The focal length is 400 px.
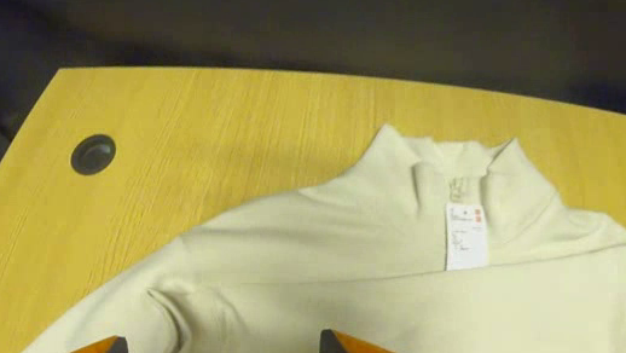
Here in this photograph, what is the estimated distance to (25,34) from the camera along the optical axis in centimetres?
38.5

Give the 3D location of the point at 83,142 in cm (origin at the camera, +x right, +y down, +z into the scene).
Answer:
(-25.8, -4.5, 38.3)

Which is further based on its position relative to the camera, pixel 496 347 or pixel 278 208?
pixel 278 208

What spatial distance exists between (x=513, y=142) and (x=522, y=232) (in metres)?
0.112

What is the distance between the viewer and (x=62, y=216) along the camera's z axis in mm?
336

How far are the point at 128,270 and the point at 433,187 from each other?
278 millimetres

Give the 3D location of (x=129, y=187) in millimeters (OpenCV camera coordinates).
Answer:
(-179, 14, 351)

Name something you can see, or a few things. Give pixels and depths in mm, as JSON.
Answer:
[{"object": "white label", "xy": [465, 235], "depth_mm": 310}, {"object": "wooden table", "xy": [197, 132], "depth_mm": 381}, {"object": "cream long-sleeved garment", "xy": [366, 304], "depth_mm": 281}]

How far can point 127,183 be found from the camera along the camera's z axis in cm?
35.4

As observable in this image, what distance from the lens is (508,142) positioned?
14.39 inches

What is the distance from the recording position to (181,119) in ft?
1.282

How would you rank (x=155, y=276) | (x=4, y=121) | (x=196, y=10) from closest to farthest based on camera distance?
(x=155, y=276), (x=196, y=10), (x=4, y=121)

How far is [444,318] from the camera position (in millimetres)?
268

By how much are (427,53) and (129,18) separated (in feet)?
1.093

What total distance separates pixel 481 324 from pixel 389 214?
0.131 m

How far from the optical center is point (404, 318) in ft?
0.891

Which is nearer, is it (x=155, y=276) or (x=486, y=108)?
(x=155, y=276)

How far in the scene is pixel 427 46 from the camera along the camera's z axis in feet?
1.228
